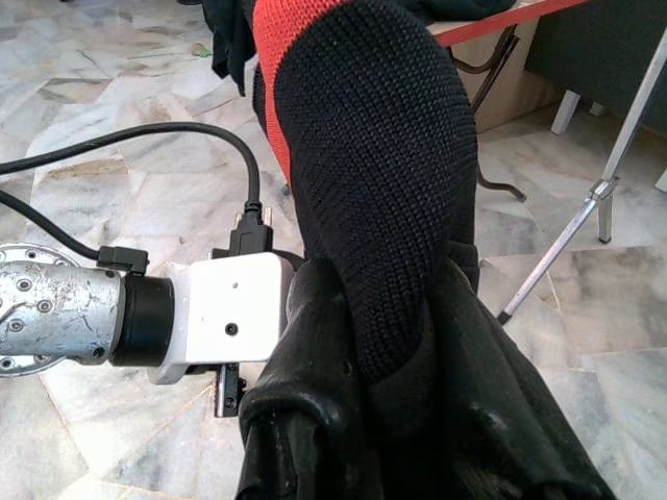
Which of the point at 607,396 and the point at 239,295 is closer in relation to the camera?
the point at 239,295

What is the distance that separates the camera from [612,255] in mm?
1153

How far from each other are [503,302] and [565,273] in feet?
0.688

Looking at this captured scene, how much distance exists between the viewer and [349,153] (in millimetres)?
64

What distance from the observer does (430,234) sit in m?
0.062

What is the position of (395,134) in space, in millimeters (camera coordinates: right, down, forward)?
(9, -16, 63)

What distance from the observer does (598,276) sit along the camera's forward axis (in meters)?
1.104

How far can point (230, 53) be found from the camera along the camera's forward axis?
0.693 metres

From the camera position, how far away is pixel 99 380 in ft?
3.128

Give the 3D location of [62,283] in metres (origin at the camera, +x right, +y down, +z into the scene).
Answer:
(-0.133, 0.019, 0.206)

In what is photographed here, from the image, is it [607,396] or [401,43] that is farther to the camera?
[607,396]

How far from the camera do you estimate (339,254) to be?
66 millimetres

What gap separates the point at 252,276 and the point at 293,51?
0.150m

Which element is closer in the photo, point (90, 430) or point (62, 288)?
point (62, 288)

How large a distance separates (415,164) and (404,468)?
0.045m

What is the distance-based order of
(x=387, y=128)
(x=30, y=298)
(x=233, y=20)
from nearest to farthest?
(x=387, y=128) → (x=30, y=298) → (x=233, y=20)

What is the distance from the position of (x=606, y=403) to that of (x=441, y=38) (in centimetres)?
83.2

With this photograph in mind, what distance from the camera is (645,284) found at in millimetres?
1085

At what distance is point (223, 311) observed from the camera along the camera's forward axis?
0.210 metres

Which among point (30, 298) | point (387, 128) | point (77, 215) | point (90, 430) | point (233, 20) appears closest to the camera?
point (387, 128)

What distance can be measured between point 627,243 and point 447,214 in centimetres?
138.4

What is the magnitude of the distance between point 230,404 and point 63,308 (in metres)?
0.098

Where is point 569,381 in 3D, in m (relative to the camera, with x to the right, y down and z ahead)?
(0.521, 0.302, 0.921)
